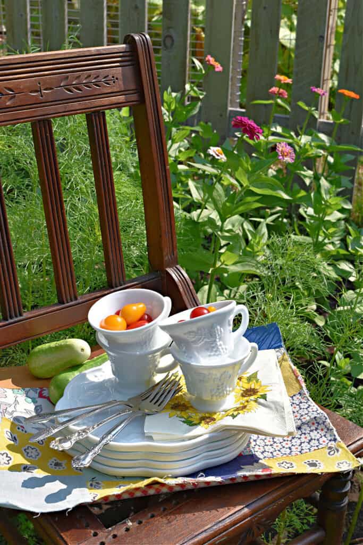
the folded cloth napkin seen at (x=244, y=412) z-depth = 106.9 cm
the silver fork seen at (x=98, y=405) z distance from camera = 108.2 cm
camera-to-surface at (x=201, y=415) distance = 107.4 cm
sensor-to-surface at (x=27, y=112) distance = 116.7 cm
depth of the surface at (x=10, y=93) = 114.8 cm
the surface at (x=226, y=442) distance from viewpoint = 106.6 cm
